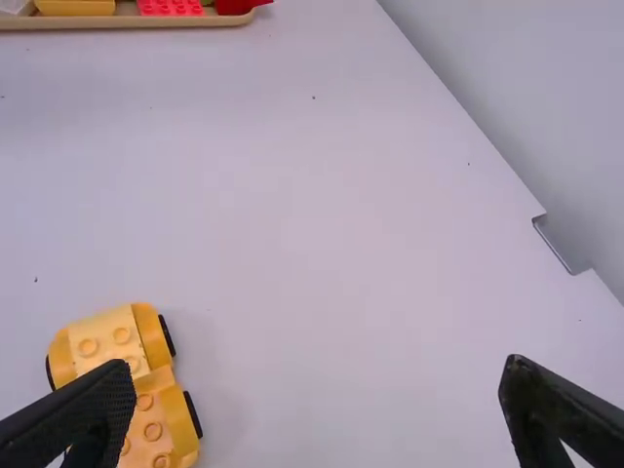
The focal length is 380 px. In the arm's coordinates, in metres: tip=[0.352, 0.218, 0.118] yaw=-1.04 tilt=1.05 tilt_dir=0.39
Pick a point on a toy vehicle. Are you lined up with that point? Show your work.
Toy vehicle: pixel (151, 400)
Spot straight below the gripper: (252, 440)
Offset right in the picture ≈ -0.056 m
Offset up in the picture ≈ 0.015 m
Picture right, in the arm's axes = (cos(yaw), sin(yaw)) = (cos(-1.04), sin(-1.04)) = (0.506, -0.862)
Picture up, in the arm's axes = (-sin(yaw), cos(yaw)) = (0.862, 0.506)
Move = offset right × picture right + offset up × picture up = -0.056 × (0.506, -0.862) + 0.015 × (0.862, 0.506) = (-0.015, 0.056) m
Goal = tip + move = (0.352, 0.218) + (-0.015, 0.056) = (0.337, 0.274) m
Distance to move = √((-0.015)² + 0.056²) = 0.058 m
Lined up (within 0.02 m)? 0.058 ≥ 0.02, so no
